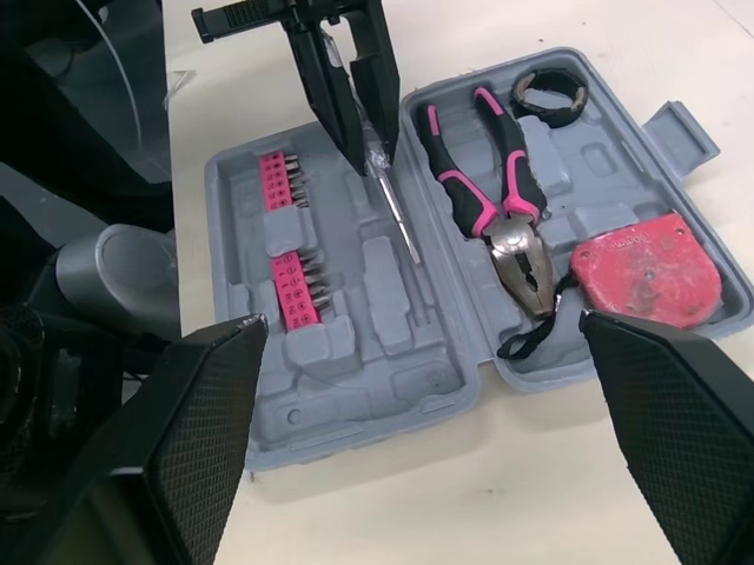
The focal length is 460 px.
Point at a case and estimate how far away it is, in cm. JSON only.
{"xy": [377, 400], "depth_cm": 22.1}
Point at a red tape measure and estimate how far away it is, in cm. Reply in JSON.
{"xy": [646, 270], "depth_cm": 21.4}
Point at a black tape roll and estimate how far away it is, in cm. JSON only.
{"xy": [555, 112], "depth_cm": 27.4}
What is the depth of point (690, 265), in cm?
21.1
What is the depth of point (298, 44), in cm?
20.4
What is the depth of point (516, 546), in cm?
19.1
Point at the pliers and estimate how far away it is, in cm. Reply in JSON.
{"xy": [515, 245], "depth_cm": 23.7}
